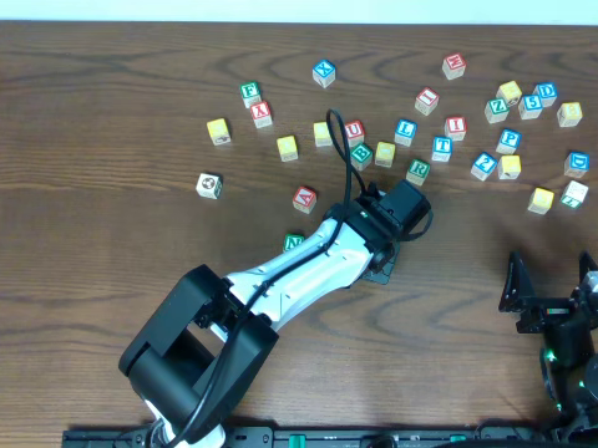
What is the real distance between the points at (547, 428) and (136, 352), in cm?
52.3
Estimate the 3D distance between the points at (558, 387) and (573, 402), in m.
0.026
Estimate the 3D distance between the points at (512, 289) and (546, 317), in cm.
7.2
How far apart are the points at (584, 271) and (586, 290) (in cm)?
2.5
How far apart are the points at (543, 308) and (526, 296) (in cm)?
2.4
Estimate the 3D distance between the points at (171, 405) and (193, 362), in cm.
3.6
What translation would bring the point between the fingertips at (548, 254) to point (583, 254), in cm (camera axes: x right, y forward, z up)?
4.8, 0.2, 0.0
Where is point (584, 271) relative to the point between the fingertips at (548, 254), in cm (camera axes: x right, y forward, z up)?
5.1, 0.5, -2.4
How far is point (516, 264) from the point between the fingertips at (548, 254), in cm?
5.8
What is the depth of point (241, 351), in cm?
43.9
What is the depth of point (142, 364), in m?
0.465
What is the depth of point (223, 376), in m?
0.443
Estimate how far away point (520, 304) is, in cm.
69.7
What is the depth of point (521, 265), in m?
0.729
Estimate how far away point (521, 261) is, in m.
0.734
